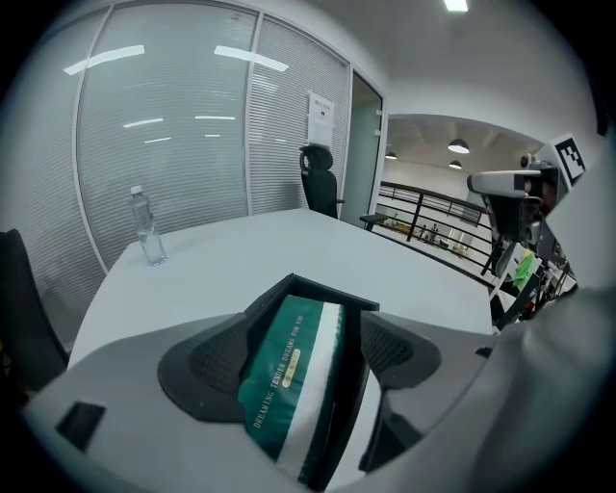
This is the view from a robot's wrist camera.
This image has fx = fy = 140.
Operator: I'd like the distance from the camera to the spot at (238, 121).
Robot: Around 70.5 centimeters.
Operator: How far off is the spot at (377, 273) from whoever took this picture?
Robot: Around 36.0 centimeters.
Operator: Next, the distance between the spot at (194, 155) and the tissue pack at (288, 376).
Robot: Around 104.8 centimeters.
Operator: Need to know how much deeper the spot at (291, 220) is than the tissue pack at (288, 376).
Robot: Around 62.7 centimeters.
Operator: Which is closer to where the photo was taken from, the spot at (347, 202) or the spot at (218, 163)?
Robot: The spot at (218, 163).
Operator: What depth would a depth sensor at the camera report for the spot at (194, 155)?
Robot: Around 64.1 centimeters.
Operator: Can you tell how far the spot at (218, 191) is from the camera?
Robot: Around 82.0 centimeters.
